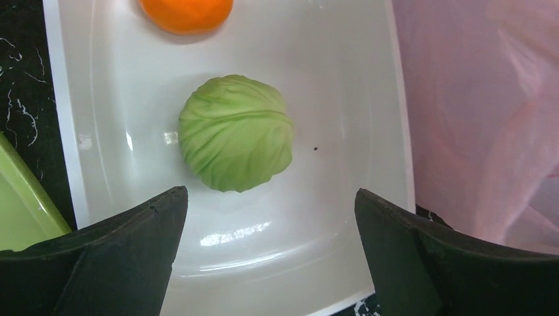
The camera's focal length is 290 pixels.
(1) Between the spot at 23,240 and the spot at 334,195, what's the distance (cm)? Digits only.
Solution: 29.8
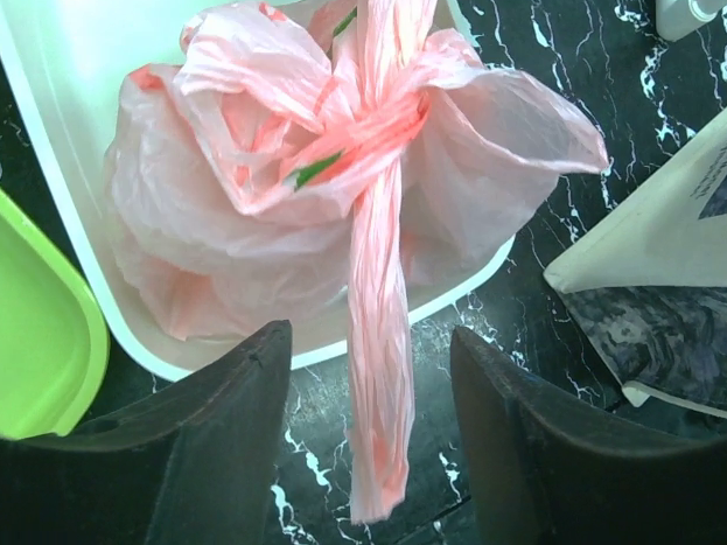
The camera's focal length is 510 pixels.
(2) Between the spot at 92,75 and the spot at 610,109, what's the distance (cm)? Digits only.
Solution: 44.5
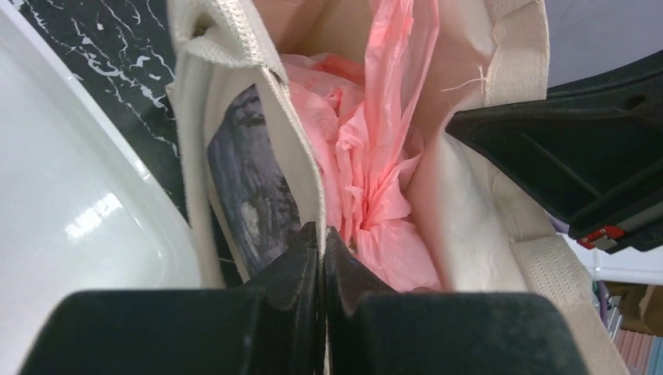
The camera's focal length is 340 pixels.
(3) Between the spot at 411,227 and the spot at 47,132, what's the distance (cm)? Digits only.
Solution: 33.4
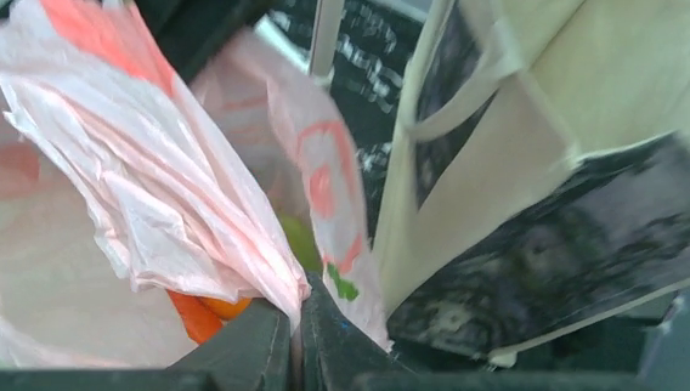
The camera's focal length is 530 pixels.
(4) Between the spot at 464,41 and the spot at 424,77, what's the distance (cm)? Digits only.
Solution: 11.6
